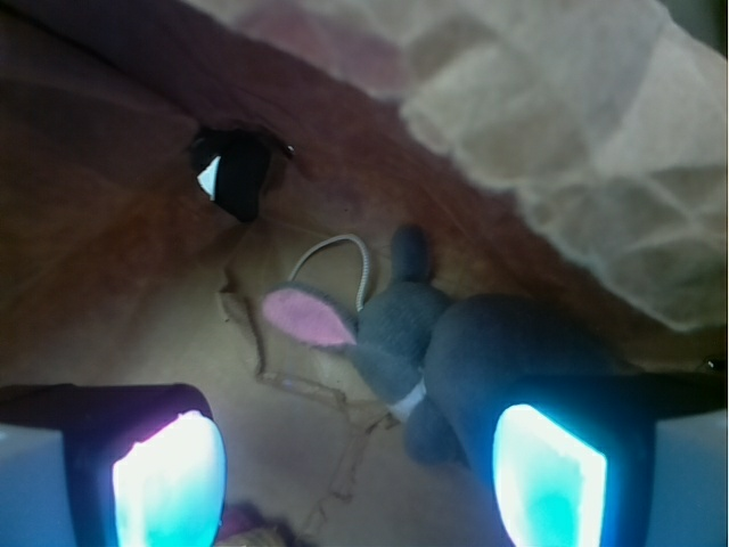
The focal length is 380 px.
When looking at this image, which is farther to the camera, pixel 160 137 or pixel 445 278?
pixel 445 278

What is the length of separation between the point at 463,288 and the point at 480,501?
67 millimetres

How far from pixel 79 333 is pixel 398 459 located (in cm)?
10.6

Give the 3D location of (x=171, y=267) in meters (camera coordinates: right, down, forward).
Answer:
(-0.060, -0.004, 0.127)

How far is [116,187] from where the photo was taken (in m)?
0.075

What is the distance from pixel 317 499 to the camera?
0.112m

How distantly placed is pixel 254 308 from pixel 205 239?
0.032 meters

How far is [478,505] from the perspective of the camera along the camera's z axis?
0.110 meters

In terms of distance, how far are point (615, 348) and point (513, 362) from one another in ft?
0.127

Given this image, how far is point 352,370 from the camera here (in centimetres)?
12.0

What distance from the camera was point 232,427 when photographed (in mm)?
119

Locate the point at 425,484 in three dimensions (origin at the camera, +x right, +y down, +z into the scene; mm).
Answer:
(24, 63, 113)

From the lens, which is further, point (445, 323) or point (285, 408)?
point (285, 408)

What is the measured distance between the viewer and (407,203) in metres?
0.123

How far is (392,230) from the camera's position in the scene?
0.128 metres

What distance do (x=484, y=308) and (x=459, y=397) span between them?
0.87 inches

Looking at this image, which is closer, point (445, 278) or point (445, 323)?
point (445, 323)

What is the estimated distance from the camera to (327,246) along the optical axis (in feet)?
0.428

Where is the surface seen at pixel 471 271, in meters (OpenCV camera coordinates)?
(0.042, -0.002, 0.127)

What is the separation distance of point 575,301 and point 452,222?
0.147 feet

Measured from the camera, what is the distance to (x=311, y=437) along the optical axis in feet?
0.387
